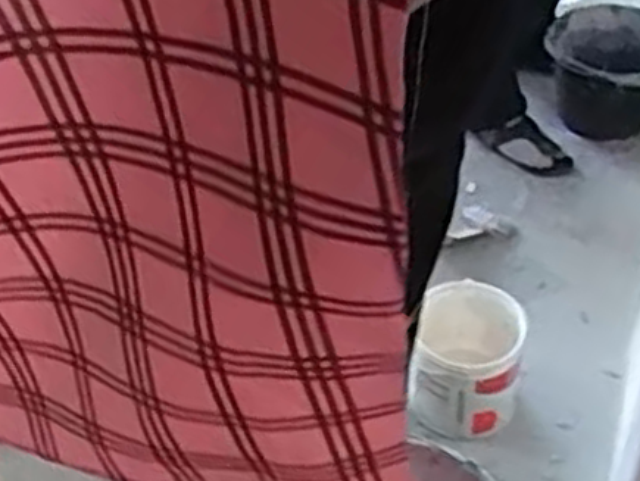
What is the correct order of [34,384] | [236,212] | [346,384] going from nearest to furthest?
[236,212]
[346,384]
[34,384]

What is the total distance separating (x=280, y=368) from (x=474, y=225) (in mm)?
1740

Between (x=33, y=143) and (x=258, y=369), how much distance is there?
14.6cm

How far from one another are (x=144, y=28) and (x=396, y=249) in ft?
0.416

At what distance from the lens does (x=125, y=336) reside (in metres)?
0.523

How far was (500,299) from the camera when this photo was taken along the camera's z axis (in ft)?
5.822

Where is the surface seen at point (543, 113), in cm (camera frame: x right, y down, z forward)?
(54.1, -30.7, 248.4)

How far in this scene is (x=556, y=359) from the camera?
2.020 metres

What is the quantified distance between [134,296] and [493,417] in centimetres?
133.9

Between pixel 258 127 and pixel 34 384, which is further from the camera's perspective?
pixel 34 384

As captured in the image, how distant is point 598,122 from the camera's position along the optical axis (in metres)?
2.387

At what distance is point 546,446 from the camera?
1761 millimetres

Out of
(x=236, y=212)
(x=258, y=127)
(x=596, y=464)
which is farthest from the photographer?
(x=596, y=464)

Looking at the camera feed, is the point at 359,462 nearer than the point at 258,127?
No

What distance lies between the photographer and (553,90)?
2440 mm

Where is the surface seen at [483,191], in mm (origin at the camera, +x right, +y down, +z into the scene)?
(371, -111, 2330)

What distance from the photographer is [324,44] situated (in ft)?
1.102

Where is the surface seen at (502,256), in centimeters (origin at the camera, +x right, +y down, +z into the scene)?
(37.8, 3.3, 213.0)

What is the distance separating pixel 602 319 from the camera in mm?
1957

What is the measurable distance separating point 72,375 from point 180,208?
188mm

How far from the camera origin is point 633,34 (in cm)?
246.7

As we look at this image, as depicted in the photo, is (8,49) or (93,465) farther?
(93,465)

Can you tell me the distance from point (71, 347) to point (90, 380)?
21mm
